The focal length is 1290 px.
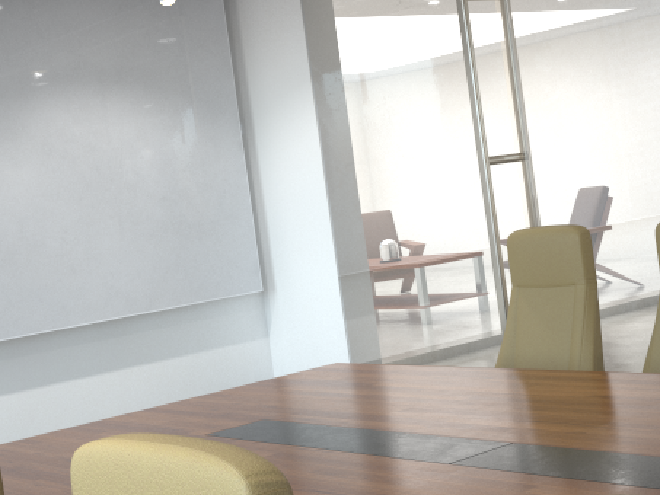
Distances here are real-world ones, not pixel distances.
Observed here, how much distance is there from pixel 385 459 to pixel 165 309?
5943 mm

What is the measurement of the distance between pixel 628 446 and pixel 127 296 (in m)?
6.24

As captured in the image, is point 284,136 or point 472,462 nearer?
point 472,462

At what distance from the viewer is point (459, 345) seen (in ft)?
28.5

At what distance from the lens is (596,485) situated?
3170 millimetres

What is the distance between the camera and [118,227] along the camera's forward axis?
933cm

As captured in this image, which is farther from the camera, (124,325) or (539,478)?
(124,325)

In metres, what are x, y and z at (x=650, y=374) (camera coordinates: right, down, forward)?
(1.12, 0.44, 4.59)

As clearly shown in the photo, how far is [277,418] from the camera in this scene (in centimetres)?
469

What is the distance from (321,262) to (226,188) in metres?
0.95

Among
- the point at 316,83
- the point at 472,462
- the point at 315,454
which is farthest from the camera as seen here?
the point at 316,83

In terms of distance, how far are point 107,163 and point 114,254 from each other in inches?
25.9

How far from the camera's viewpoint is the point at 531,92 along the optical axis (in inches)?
311

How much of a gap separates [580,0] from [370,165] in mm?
2152

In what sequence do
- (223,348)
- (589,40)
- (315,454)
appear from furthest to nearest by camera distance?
(223,348)
(589,40)
(315,454)

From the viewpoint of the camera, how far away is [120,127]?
9381 mm

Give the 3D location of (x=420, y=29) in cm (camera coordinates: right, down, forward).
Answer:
(60, -145, 856)

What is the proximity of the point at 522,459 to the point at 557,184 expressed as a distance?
4.49 meters

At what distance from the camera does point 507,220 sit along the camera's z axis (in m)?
8.20

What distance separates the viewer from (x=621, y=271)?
7576mm

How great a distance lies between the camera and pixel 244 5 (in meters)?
10.1

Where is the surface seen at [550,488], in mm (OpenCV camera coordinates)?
(535, 586, 3200)
